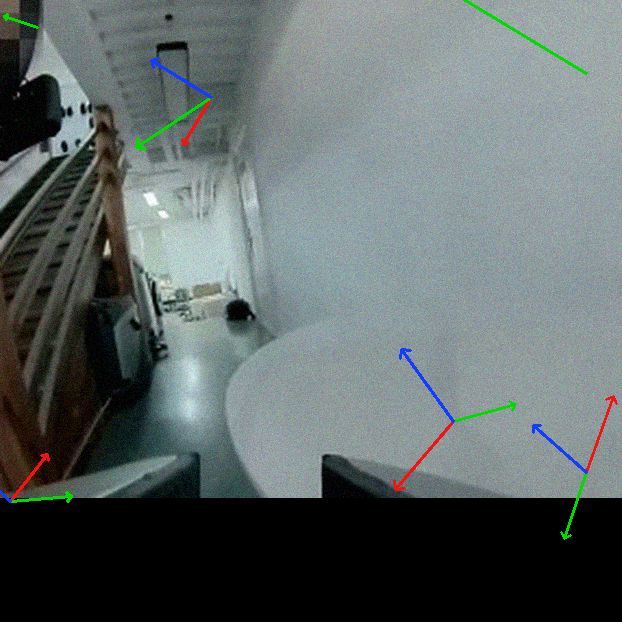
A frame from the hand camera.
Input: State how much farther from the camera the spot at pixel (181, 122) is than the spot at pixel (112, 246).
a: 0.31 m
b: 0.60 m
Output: b
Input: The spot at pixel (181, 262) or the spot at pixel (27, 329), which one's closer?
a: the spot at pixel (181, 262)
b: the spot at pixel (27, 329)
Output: b
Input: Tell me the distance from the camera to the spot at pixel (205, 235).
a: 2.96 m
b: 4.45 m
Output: b
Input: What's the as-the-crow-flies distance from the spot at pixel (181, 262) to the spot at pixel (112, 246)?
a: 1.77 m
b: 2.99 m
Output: a
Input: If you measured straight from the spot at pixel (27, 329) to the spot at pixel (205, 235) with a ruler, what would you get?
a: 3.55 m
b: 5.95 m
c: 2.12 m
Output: a
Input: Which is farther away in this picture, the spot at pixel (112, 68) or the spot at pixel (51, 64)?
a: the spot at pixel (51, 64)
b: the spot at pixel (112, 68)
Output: a
